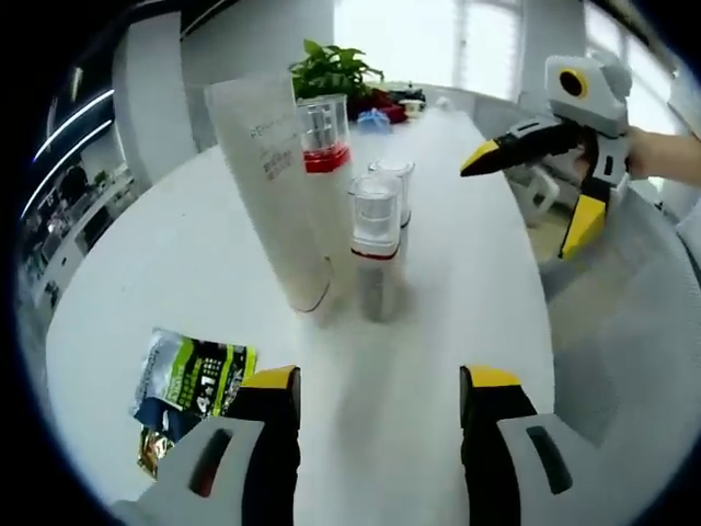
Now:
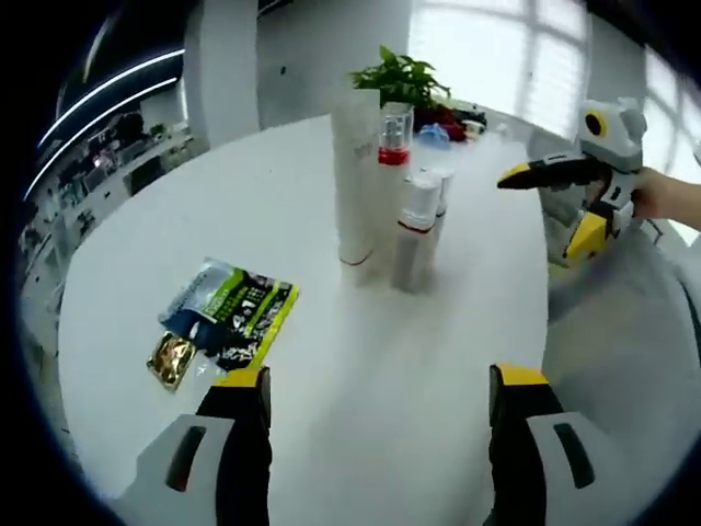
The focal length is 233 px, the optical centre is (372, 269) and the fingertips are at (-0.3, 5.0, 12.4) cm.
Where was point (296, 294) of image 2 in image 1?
[254, 357]
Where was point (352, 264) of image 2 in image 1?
[307, 311]
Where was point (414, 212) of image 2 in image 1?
[370, 234]
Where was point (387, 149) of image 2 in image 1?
[317, 152]
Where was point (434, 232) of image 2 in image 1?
[400, 251]
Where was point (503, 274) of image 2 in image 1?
[486, 273]
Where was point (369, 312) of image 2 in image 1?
[341, 359]
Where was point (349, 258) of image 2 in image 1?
[303, 303]
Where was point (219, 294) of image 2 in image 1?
[176, 373]
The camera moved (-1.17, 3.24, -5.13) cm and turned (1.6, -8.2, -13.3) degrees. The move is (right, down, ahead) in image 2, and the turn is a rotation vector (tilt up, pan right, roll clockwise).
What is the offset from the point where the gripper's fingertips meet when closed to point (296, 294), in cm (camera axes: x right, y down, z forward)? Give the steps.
Same point in image 1: (254, 357)
Lens distortion: too large to triangulate
Depth ≈ 23.6 cm
Right of the camera ≈ -8.1 cm
Down from the camera ≈ 2.6 cm
From the fingertips = (right, down, depth) - fingertips = (-8.1, 2.6, 23.6) - (-0.3, 5.0, 12.4) = (-7.8, -2.4, 11.2) cm
If I closed now, would that point be between the fingertips? no
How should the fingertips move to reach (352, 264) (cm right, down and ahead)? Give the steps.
Same point in image 1: (307, 311)
Lens distortion: small
Corrected for the turn = (307, 311) rotated by (-1.6, 8.2, 13.3) degrees = (333, 304)
Parallax in y = 304 - 264 = 40 px
Pixels from centre = 304 - 269 = 35 px
Depth = (focal length × move down - pixels from centre × move ahead) / parallax = (233 × 3.24 - 35 × (-5.13)) / 40 = (754.92 - (-179.55)) / 40 = 934.47 / 40 = 23.4 cm
Right of the camera = (x - centre x) × depth / focal length = (352 - 372) × 23.4 / 233 = -2.0 cm
Down from the camera = (y - centre y) × depth / focal length = (264 - 269) × 23.4 / 233 = -0.5 cm
From the fingertips = (right, down, depth) - fingertips = (-2.0, -0.5, 23.4) - (-0.3, 5.0, 12.4) = (-1.7, -5.5, 11.0) cm
If I closed now, would that point be between the fingertips? no
